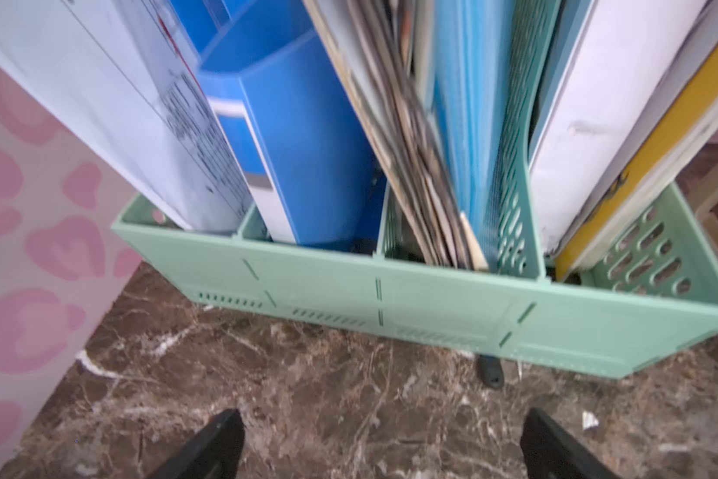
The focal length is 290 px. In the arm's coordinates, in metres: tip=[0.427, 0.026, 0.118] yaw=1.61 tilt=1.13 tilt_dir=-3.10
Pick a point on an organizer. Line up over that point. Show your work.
Organizer: pixel (627, 304)
Spot straight below the gripper: (379, 458)
Error right in the picture: about 0.114 m
Error up in the picture: about 0.047 m
Picture right, in the arm's axes = (cos(yaw), sin(yaw)) = (cos(1.61), sin(1.61)) = (-0.039, 0.999)
Picture up, in the arm's axes = (-sin(yaw), cos(yaw)) = (-0.999, -0.039)
Move = error right * picture right + error up * picture up = 0.114 * (-0.039, 0.999) + 0.047 * (-0.999, -0.039) = (-0.051, 0.112) m
New position = tip + move = (0.427, 0.026) + (-0.051, 0.112) = (0.376, 0.138) m
Distance to move = sqrt((-0.051)^2 + 0.112^2) = 0.123 m
Lined up before the move (within 0.02 m)? 0.123 >= 0.02, so no
